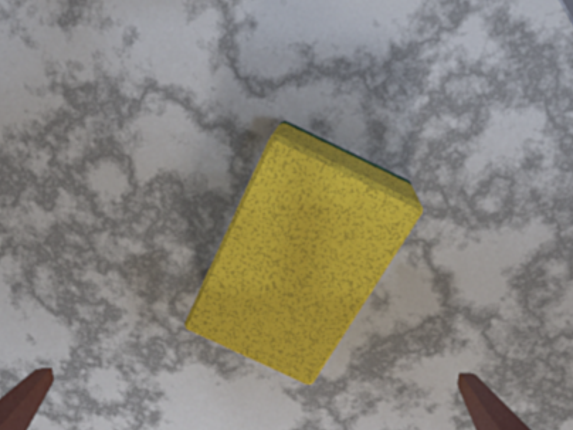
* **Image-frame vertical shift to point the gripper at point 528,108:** up
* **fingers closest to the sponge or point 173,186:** the sponge
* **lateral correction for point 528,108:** right
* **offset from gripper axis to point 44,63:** 10.8 cm left, then 7.5 cm up
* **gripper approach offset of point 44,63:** 12.8 cm
